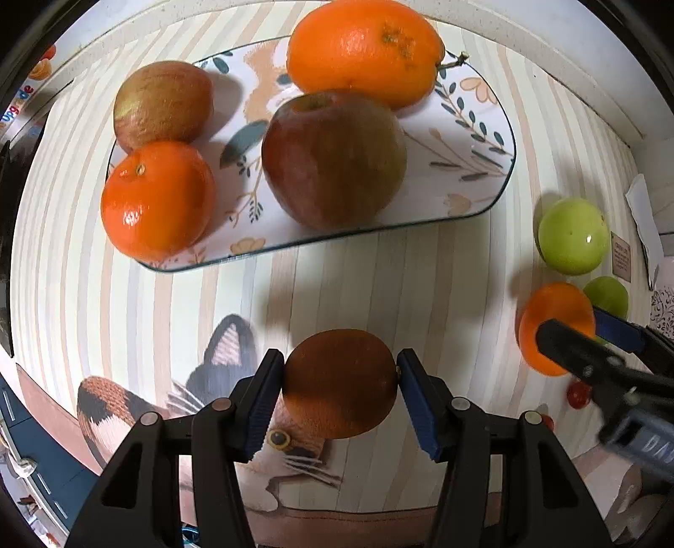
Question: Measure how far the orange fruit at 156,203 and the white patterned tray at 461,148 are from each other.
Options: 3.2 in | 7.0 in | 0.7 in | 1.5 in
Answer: 7.0 in

